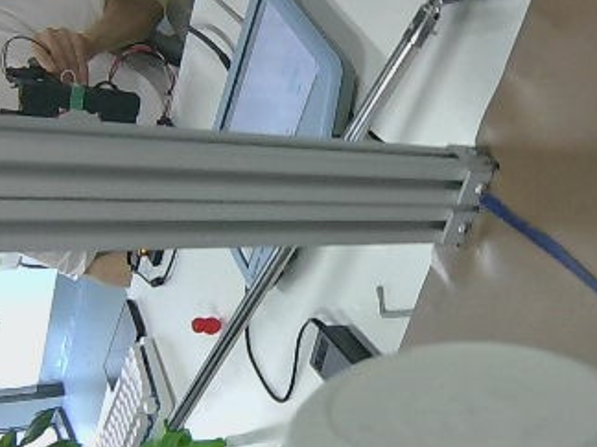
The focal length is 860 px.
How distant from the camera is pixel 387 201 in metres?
0.528

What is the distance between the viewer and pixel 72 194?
1.415 ft

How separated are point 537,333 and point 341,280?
1.116 ft

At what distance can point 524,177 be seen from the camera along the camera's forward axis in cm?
54.1

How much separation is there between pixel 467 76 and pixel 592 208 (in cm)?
23.5

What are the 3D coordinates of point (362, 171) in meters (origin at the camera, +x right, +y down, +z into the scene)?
(0.038, -0.031, 0.509)

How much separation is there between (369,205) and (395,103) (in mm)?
282

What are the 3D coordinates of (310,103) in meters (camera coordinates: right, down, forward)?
(0.012, -0.117, 0.844)

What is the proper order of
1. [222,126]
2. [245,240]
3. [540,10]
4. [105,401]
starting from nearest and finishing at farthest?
[245,240]
[540,10]
[222,126]
[105,401]

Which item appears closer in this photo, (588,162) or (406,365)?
(406,365)

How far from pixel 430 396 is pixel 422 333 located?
511mm

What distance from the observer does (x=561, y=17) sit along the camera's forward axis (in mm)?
513

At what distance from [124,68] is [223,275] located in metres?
0.489

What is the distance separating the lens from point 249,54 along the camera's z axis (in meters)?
0.959

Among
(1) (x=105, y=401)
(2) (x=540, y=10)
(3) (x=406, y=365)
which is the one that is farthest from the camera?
(1) (x=105, y=401)

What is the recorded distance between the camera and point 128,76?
4.545 feet

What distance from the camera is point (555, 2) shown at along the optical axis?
0.516m

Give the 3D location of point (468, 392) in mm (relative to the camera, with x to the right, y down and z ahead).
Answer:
(26, 26, 129)

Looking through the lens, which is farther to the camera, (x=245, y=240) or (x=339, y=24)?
(x=339, y=24)

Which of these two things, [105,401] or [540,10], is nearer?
[540,10]

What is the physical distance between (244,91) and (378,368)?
2.809 ft

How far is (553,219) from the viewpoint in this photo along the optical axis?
0.520 metres

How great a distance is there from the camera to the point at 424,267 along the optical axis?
0.742m
